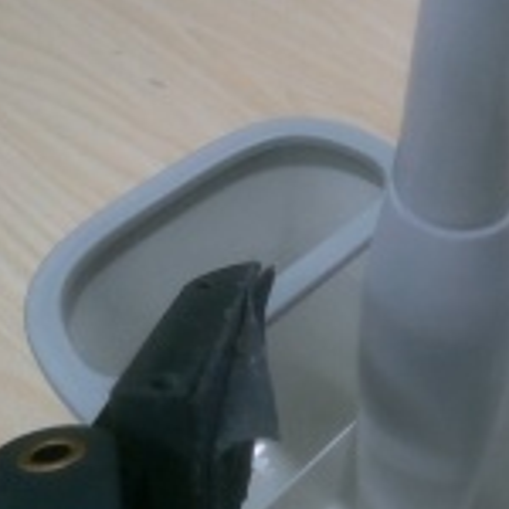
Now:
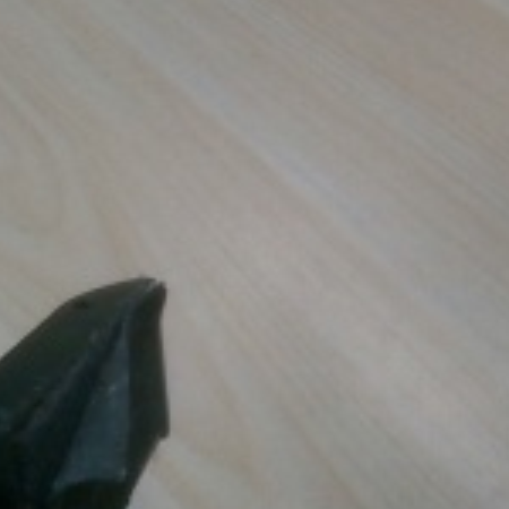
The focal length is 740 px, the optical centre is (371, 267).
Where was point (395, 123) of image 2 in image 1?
out of view
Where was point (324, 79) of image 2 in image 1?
out of view
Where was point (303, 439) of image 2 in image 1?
out of view
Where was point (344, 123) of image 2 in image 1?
out of view
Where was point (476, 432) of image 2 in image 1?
out of view
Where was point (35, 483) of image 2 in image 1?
on the gripper
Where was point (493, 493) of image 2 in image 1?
out of view
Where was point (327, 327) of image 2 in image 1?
out of view
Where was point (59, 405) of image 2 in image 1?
on the gripper
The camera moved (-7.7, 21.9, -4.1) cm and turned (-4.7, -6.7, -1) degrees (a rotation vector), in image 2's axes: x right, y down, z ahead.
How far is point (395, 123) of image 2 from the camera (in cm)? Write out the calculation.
Same point in image 1: out of view, so can't triangulate
Depth ≈ 18.2 cm
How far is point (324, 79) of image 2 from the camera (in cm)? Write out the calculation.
Same point in image 1: out of view, so can't triangulate
Depth ≈ 19.2 cm
